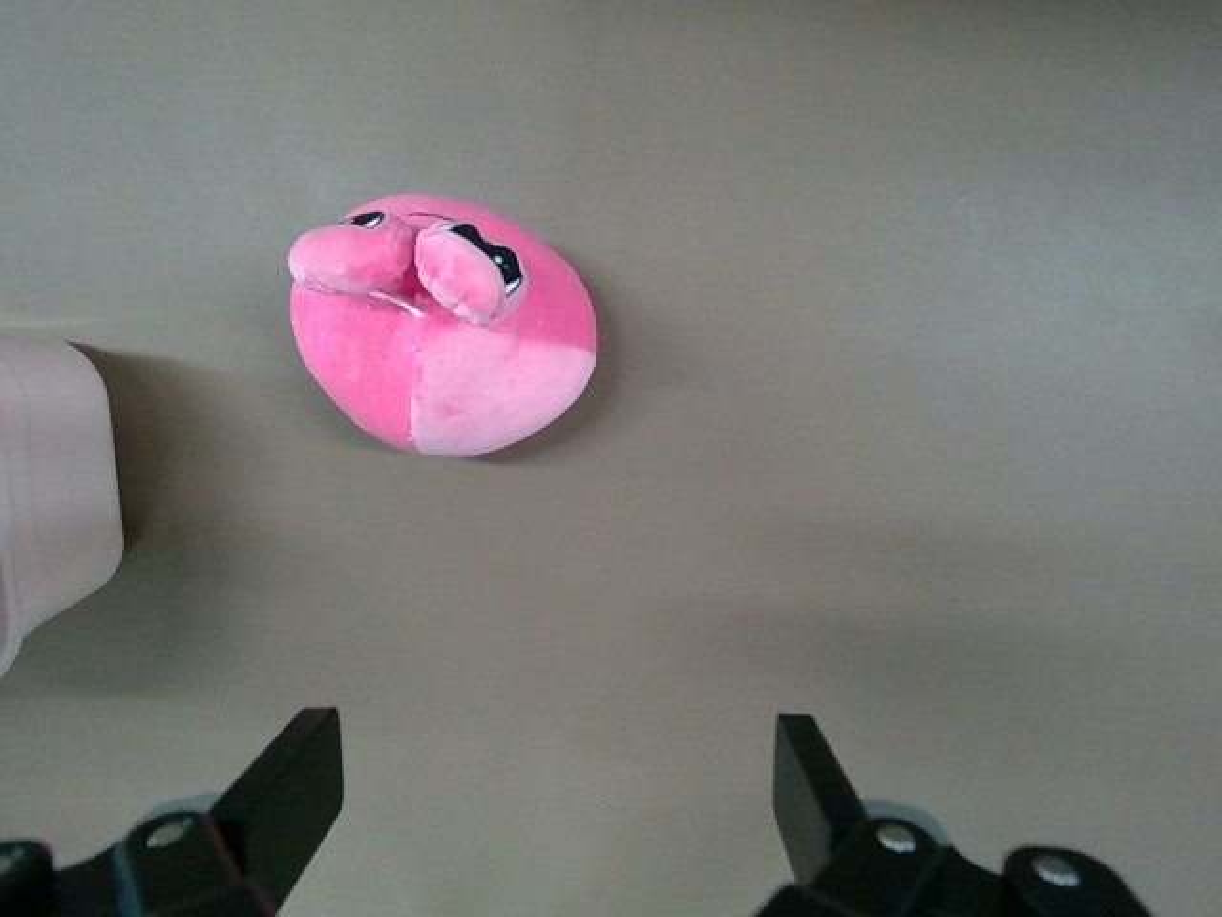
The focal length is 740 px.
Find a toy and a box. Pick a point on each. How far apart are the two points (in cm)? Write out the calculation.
Toy: at (442, 321), depth ≈ 40.1 cm
Box: at (60, 478), depth ≈ 47.5 cm
Offset in the image plane ≈ 28.0 cm
Depth offset = 47.5 - 40.1 = 7.4 cm
Straight-line distance = √(offset in the image plane² + depth offset²) = √(28.0² + 7.4²) = 29.0 cm
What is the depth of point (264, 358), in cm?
54.1
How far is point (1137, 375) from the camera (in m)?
0.531
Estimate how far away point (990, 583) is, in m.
0.559
